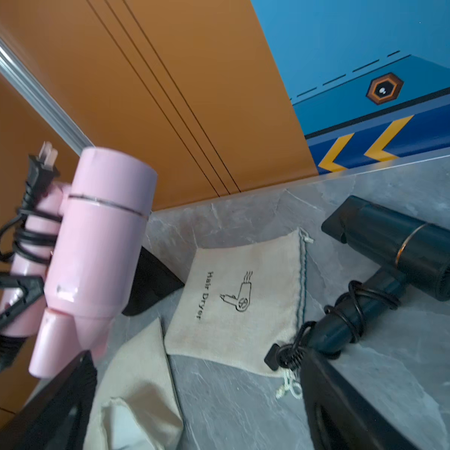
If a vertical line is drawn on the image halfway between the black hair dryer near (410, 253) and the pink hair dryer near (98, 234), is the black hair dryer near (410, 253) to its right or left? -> right
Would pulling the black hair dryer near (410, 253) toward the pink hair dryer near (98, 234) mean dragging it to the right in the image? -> no
